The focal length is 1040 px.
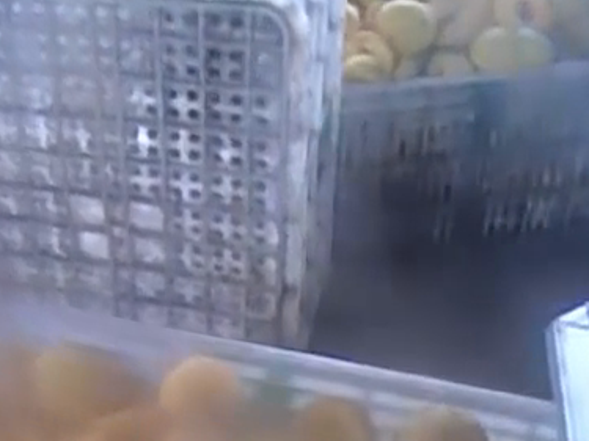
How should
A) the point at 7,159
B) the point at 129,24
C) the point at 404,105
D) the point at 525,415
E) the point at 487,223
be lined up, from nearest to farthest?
the point at 525,415, the point at 129,24, the point at 7,159, the point at 404,105, the point at 487,223

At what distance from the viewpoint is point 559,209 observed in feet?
5.170

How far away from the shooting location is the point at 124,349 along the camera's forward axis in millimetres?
902

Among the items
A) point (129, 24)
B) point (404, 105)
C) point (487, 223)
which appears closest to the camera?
point (129, 24)

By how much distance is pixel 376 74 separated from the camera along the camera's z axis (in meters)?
1.396

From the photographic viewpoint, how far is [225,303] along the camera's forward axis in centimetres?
106.6

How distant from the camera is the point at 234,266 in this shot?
1.039 m

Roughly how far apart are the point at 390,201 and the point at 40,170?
640 millimetres

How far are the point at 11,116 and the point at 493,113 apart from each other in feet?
2.350

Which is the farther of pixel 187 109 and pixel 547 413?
pixel 187 109

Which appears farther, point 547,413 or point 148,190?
point 148,190

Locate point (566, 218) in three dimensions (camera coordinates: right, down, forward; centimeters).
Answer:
(40.0, -0.2, 159.2)

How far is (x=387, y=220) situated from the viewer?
155.0 centimetres

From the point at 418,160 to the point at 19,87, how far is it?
655 mm

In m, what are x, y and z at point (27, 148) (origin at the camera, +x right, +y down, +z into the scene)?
(-0.266, -0.072, 1.012)

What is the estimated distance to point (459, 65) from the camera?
140.0cm

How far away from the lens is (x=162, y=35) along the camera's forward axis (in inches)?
36.04

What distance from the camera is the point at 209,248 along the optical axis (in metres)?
1.039

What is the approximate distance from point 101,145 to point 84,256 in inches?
5.45

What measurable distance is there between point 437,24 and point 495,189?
259mm

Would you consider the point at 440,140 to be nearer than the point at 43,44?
No

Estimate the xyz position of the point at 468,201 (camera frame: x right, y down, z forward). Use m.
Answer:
(0.257, -0.028, 1.583)

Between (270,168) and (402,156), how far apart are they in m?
0.526
